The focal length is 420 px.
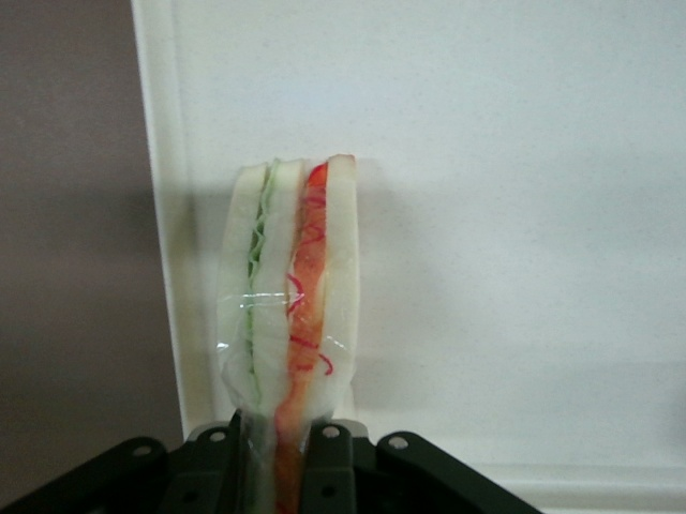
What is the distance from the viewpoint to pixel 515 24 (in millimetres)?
168

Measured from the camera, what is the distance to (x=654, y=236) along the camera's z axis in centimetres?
18.6

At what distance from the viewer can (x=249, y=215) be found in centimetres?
15.8

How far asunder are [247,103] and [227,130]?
0.046ft

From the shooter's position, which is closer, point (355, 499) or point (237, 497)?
point (355, 499)

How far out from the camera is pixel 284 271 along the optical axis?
0.144m

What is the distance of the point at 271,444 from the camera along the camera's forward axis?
0.401ft

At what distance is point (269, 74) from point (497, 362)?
16.9cm

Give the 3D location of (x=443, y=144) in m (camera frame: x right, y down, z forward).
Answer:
(0.042, -0.051, 0.180)

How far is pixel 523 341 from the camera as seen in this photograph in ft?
0.654

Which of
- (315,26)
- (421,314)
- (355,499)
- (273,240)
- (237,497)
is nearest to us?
(355,499)

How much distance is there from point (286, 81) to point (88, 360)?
0.555ft

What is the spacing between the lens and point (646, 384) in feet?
0.664

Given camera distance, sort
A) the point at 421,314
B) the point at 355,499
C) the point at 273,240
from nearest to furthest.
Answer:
the point at 355,499, the point at 273,240, the point at 421,314

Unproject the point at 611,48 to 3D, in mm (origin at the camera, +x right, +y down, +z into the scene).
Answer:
(109, -88, 169)

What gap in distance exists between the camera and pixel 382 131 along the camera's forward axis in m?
0.180

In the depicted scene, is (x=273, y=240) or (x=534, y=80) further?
(x=534, y=80)

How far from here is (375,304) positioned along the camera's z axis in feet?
0.649

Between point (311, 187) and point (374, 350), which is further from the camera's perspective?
point (374, 350)

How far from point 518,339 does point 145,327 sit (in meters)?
0.183

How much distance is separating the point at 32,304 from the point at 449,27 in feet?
0.764

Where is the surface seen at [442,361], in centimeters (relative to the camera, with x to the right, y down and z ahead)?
(4.7, 4.8, 20.3)

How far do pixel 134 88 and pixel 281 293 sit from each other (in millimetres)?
118
